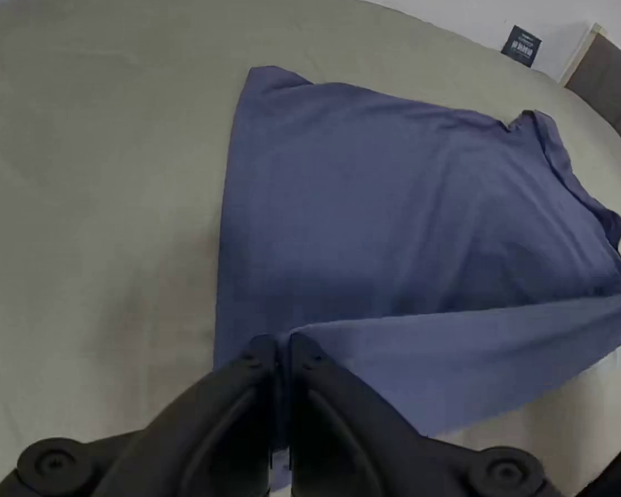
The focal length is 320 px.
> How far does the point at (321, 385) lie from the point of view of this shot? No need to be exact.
~0.08 m.
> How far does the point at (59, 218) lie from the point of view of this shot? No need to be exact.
~0.20 m.
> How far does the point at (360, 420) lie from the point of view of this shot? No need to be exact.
~0.07 m.
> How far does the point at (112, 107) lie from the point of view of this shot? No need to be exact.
~0.27 m.
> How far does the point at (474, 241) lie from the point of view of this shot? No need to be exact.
~0.30 m.
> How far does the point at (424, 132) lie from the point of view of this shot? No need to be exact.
~0.37 m.
